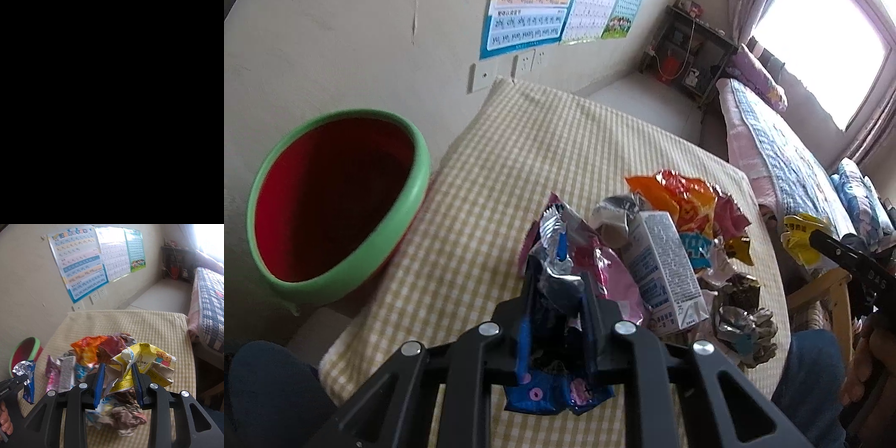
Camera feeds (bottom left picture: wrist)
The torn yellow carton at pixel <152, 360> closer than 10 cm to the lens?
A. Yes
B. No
B
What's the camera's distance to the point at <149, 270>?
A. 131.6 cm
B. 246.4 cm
A
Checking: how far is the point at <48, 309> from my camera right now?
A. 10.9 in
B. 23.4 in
B
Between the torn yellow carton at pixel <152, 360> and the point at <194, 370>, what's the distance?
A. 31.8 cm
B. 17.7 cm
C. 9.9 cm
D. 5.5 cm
B
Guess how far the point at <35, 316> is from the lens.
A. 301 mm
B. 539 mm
B
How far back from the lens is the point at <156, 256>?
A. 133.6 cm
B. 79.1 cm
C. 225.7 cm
A
